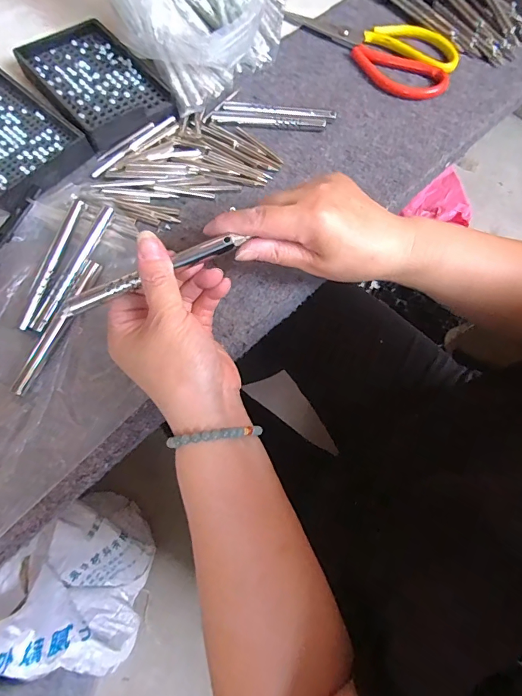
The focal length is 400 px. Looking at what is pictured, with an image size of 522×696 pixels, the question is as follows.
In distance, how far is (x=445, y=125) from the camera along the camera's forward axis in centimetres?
39.1

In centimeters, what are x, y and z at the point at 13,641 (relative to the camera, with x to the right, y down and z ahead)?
(-35.0, 41.4, 63.2)

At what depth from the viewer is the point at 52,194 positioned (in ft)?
1.097

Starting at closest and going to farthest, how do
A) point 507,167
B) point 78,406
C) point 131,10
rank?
1. point 78,406
2. point 131,10
3. point 507,167

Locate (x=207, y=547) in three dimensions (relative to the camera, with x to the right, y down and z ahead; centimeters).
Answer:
(-3.0, 11.5, 24.8)

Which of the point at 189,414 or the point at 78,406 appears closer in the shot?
the point at 189,414

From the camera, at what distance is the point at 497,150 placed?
115.4cm

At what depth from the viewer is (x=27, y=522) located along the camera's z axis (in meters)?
0.277

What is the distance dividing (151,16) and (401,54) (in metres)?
0.263

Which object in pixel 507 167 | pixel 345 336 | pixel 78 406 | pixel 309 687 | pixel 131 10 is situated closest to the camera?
pixel 309 687

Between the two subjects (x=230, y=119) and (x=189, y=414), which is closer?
(x=189, y=414)

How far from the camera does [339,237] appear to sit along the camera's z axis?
0.253 meters

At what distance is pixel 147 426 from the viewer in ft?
0.986

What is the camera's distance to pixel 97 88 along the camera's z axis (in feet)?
1.212

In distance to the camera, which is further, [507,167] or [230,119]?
[507,167]

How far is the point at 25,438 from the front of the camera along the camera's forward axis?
11.39 inches

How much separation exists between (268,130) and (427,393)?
36.3 centimetres

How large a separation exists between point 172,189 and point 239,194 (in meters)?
0.059

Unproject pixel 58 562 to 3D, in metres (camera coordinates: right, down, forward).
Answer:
(-0.350, 0.369, 0.757)

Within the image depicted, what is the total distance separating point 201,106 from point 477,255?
0.929 ft

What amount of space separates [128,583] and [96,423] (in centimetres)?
64.3

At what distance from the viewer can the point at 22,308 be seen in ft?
1.053

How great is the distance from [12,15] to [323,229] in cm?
45.5
